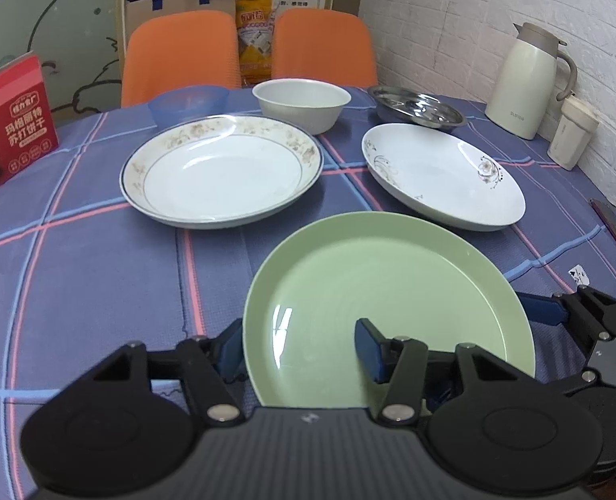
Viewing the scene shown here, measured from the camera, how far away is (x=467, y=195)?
0.275 metres

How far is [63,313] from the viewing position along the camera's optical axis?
0.479 feet

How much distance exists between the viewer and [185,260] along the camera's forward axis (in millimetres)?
189

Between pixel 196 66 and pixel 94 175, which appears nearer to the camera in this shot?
pixel 94 175

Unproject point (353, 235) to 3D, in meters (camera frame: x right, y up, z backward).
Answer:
(0.032, 0.010, -0.207)

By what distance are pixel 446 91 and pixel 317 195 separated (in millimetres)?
799

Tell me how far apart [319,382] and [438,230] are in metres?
0.136

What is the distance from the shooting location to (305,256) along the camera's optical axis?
192 millimetres

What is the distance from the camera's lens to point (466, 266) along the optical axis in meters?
0.194

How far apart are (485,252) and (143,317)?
0.259 m

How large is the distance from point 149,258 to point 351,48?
0.949 m

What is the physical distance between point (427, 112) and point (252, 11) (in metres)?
1.006

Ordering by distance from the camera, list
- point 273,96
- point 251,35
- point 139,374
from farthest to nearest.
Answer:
1. point 251,35
2. point 273,96
3. point 139,374

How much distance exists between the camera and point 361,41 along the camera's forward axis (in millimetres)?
810

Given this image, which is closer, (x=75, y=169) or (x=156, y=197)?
(x=156, y=197)

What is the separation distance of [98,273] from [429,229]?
9.45 inches

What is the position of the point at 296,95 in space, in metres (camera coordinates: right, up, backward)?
(-0.016, 0.200, -0.352)

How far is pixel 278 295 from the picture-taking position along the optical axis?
6.78 inches

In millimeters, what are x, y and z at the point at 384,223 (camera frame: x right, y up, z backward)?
(55, 19, -210)

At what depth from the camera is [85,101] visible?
981 millimetres

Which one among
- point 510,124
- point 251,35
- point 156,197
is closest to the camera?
point 156,197

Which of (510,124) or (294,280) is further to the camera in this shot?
(510,124)

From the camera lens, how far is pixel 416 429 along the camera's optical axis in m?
0.054
